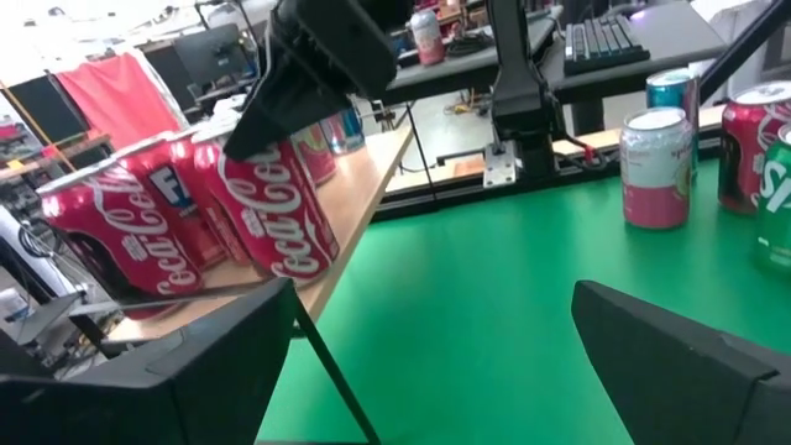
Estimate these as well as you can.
Which has less clearance from the photo's top edge, the Coke can at pixel column 103, row 214 or the red can at pixel column 757, row 113?
A. the red can
B. the Coke can
Answer:
A
If the Coke can at pixel column 103, row 214 is tapped gently on its left side as the camera sees it, so it shifts a bit, are the red can at pixel column 757, row 113 and the Coke can at pixel column 103, row 214 further apart or closer together afterwards?
A. closer together
B. further apart
Answer:
A
Suppose the red can at pixel column 757, row 113 and the Coke can at pixel column 103, row 214 switched positions. On which side of the Coke can at pixel column 103, row 214 would the red can at pixel column 757, row 113 then be, left or right?
A. right
B. left
Answer:
B
